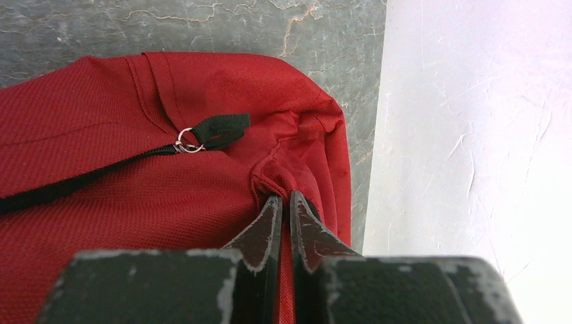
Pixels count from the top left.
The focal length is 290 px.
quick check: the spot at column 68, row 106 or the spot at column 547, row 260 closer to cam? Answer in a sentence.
Depth-wise, of the spot at column 68, row 106 and the spot at column 547, row 260, the nearer is the spot at column 68, row 106.
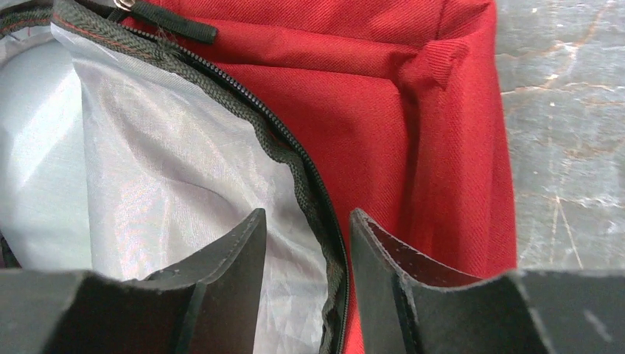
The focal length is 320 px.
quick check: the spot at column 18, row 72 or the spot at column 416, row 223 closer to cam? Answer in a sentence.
Depth-wise, of the spot at column 18, row 72 and the spot at column 416, row 223, the nearer is the spot at column 416, row 223.
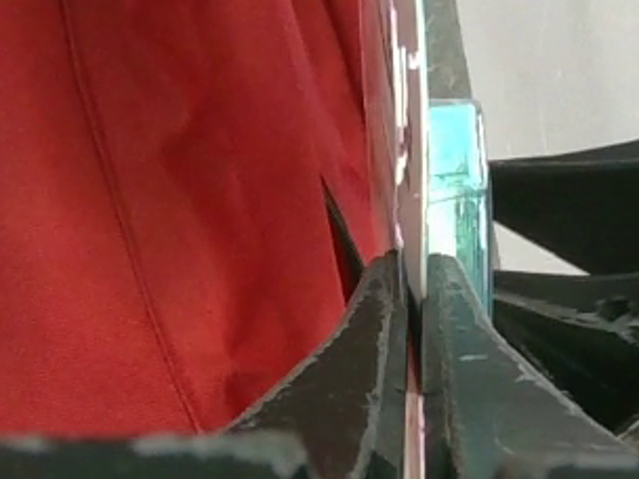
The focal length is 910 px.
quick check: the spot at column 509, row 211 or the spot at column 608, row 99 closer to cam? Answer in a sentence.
Depth-wise, of the spot at column 509, row 211 and the spot at column 608, row 99, the nearer is the spot at column 509, row 211.
